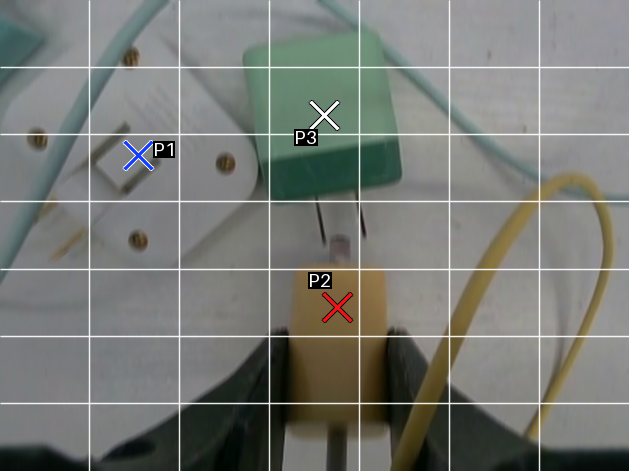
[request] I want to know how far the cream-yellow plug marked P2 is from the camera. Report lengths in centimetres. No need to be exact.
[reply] 13
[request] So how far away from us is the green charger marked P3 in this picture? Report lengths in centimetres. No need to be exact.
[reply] 14
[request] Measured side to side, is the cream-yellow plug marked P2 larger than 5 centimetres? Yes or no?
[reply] no
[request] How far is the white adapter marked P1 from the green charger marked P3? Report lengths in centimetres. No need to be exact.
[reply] 6
